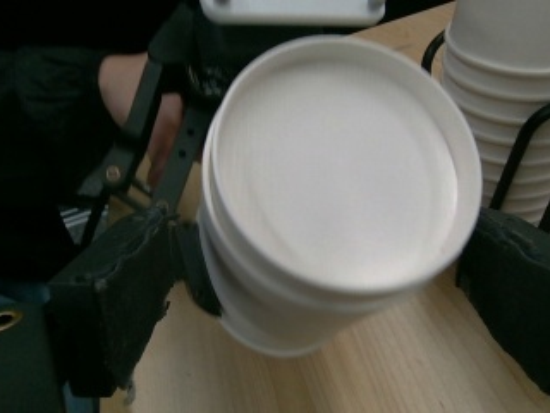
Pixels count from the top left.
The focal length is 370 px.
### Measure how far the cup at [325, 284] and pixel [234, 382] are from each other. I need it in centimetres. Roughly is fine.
about 19 cm

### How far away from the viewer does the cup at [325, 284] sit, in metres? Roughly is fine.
about 0.09 m

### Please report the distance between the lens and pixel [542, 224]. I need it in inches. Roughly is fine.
about 8 in

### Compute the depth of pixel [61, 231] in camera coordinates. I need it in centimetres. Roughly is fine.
about 35 cm

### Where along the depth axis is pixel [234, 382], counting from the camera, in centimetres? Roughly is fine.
about 24 cm

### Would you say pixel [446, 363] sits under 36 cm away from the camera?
yep

